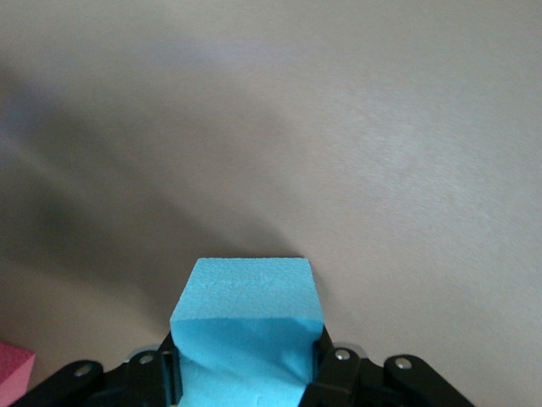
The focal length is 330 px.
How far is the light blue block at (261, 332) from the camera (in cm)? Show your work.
Physical size ≈ 5.5 cm
Opposite edges: (172, 332), (321, 332)
Apparent size = 321 - 172 = 149 px
Depth = focal length · physical size / apparent size = 330 · 5.5 / 149 = 12.2 cm
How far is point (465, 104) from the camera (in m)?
0.160
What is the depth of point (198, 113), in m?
0.163
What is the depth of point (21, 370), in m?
0.189
